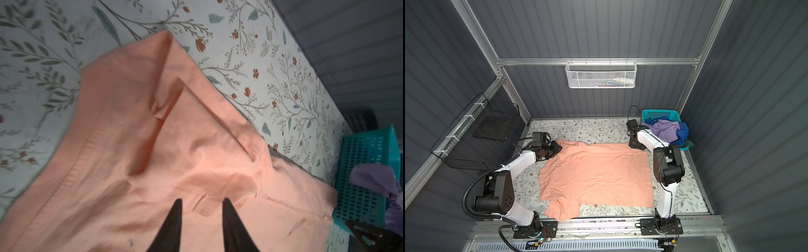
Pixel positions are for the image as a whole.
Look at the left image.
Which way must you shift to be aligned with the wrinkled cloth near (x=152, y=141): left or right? Left
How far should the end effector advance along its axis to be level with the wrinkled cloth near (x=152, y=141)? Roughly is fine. ~3 inches
